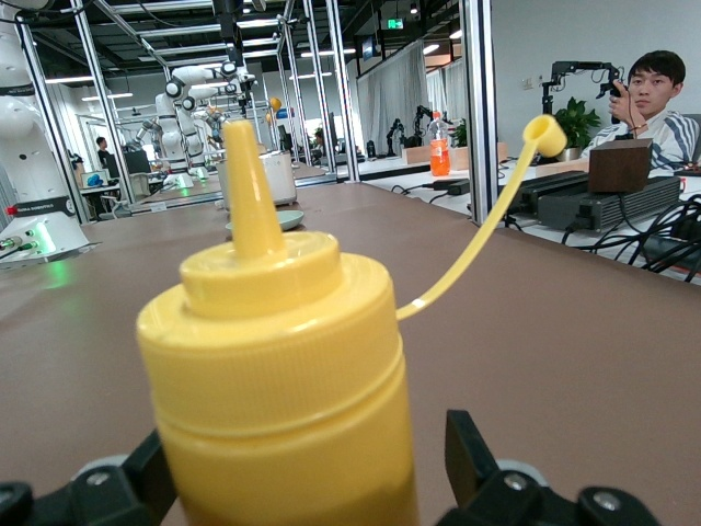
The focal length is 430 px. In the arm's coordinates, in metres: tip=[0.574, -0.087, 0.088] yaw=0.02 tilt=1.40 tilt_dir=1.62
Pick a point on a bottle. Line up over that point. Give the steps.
Bottle: at (274, 356)
Spot straight below the gripper: below the image
Error right in the image ≈ 0.003 m
Error up in the image ≈ -0.063 m, after correcting for the viewing angle (in raw pixels, the point is above the landing spot)
Image right, in the arm's axes = (cos(yaw), sin(yaw)) = (cos(0.02), sin(0.02)) = (1.000, 0.020)
Image up, in the arm's axes = (-sin(yaw), cos(yaw)) = (-0.020, 1.000)
Move = error right · image right + error up · image up = 0.003 · (1.000, 0.020) + (-0.063) · (-0.020, 1.000) = (0.004, -0.063) m
New position = tip + move = (0.574, -0.087) + (0.004, -0.063) = (0.578, -0.150) m
Distance to move = √(0.004² + (-0.063)²) = 0.063 m
Lined up before the move (within 0.02 m)? 0.063 ≥ 0.02, so no
